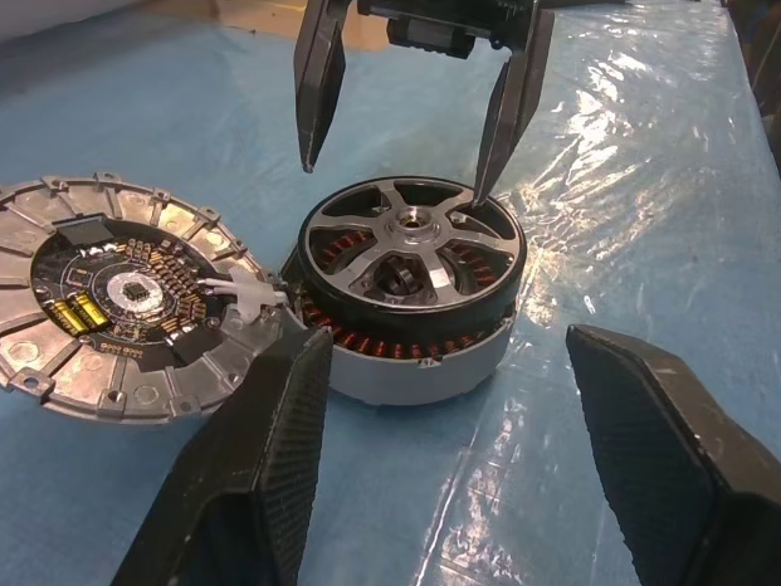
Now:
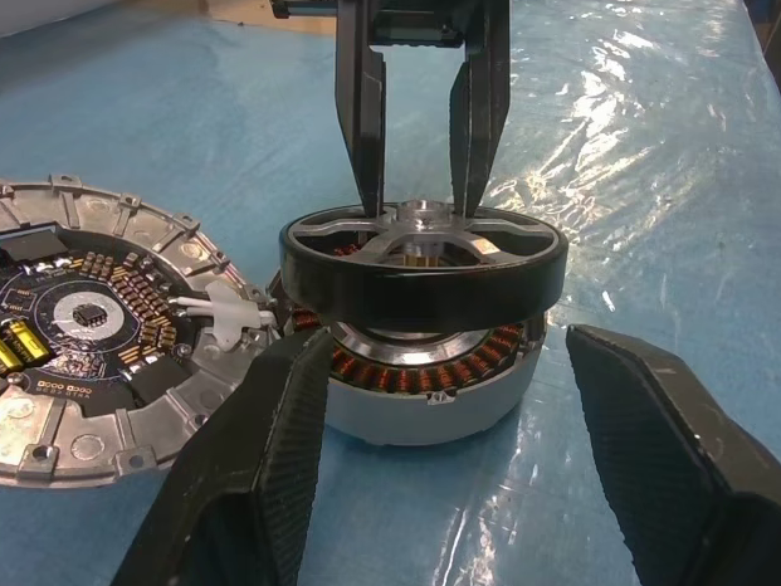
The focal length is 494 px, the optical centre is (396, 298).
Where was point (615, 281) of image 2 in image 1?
[597, 287]
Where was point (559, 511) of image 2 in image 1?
[536, 484]
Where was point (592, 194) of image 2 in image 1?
[580, 207]
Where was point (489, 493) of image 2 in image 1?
[476, 467]
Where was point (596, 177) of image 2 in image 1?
[585, 192]
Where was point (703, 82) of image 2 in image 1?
[690, 105]
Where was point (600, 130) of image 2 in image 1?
[591, 147]
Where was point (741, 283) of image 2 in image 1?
[710, 292]
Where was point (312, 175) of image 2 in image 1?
[322, 180]
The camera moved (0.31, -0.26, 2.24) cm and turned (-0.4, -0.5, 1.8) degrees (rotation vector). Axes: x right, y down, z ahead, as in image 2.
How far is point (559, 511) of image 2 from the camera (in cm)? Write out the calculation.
Same point in image 1: (536, 484)
Lens distortion: small
Without the rotation = (536, 484) rotated by (0.4, 0.5, -1.8) degrees = (546, 476)
Parallax in y = 476 - 511 = -35 px
Pixels from centre = 476 - 298 = 178 px
Depth = (focal length · move down - pixels from centre · move ahead) / parallax = (494 · (-0.26) - 178 · 2.24) / (-35) = (-128.44 - 398.72) / (-35) = -527.16 / (-35) = 15.1 cm
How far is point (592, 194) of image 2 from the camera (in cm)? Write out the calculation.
Same point in image 1: (580, 207)
Lens distortion: small
Without the rotation = (580, 207) rotated by (0.4, 0.5, -1.8) degrees = (582, 197)
Parallax in x = 582 - 592 = -10 px
Pixels from centre = 582 - 396 = 186 px
Depth = (focal length · move right - pixels from centre · move ahead) / parallax = (494 · 0.31 - 186 · 2.24) / (-10) = (153.14 - 416.64) / (-10) = -263.5 / (-10) = 26.4 cm
